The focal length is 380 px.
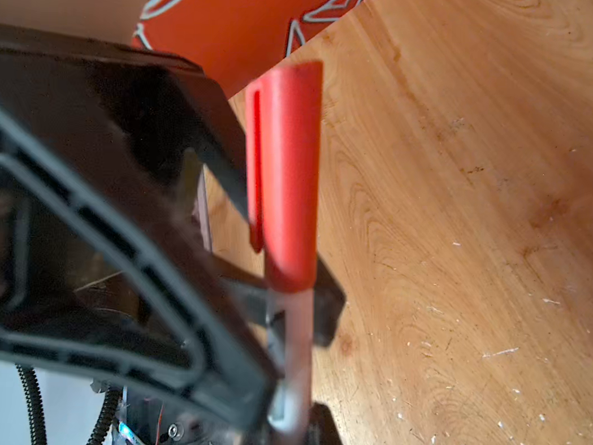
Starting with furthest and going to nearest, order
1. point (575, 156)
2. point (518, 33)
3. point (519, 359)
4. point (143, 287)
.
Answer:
point (518, 33)
point (575, 156)
point (519, 359)
point (143, 287)

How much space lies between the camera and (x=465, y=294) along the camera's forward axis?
270mm

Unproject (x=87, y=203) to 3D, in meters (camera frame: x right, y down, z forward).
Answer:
(-0.037, -0.003, 0.067)

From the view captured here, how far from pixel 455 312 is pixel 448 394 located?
1.98 inches

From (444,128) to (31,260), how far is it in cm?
32.0

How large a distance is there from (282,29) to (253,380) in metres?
0.52

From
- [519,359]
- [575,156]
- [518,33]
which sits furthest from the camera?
[518,33]

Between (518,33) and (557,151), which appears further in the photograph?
(518,33)

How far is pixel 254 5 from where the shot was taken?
476 mm

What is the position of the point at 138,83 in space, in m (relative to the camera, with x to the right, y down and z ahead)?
(-0.045, -0.037, 0.105)

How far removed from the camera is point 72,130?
7.2cm

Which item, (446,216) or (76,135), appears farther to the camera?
(446,216)

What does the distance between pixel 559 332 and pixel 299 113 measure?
245 mm

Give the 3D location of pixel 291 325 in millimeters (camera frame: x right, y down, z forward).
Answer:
(-1, 19, 77)

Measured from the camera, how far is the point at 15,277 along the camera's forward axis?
87 millimetres

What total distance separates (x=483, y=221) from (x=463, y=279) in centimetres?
4.3

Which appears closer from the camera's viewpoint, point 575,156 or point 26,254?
point 26,254

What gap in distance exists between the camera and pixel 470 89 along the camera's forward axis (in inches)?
13.05

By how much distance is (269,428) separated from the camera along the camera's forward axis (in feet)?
0.27

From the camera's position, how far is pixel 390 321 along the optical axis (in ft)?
0.95

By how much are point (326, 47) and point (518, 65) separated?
215 mm

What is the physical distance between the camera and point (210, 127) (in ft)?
0.34

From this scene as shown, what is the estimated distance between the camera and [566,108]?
11.16 inches
